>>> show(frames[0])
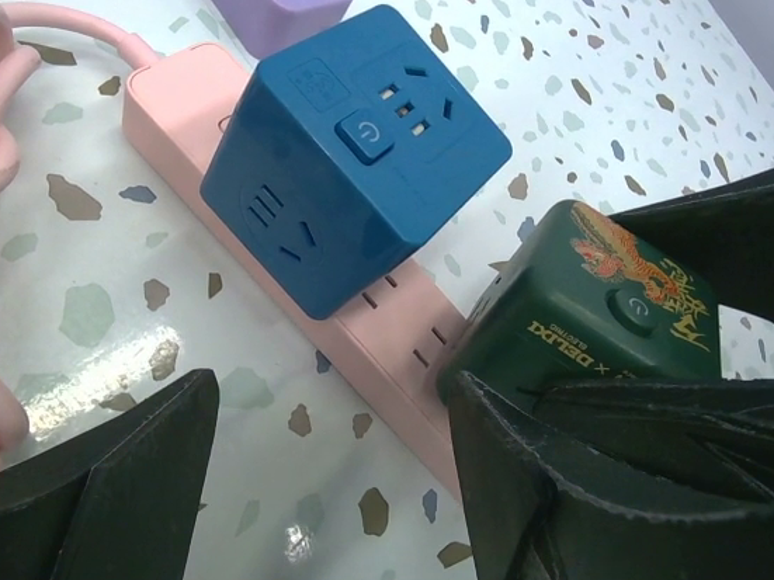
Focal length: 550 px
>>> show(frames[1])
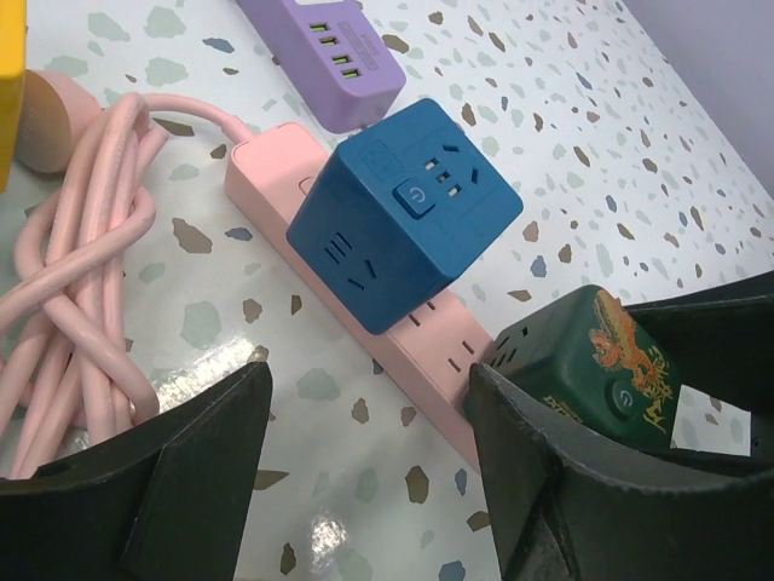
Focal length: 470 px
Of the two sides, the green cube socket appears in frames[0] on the right.
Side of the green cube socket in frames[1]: right.
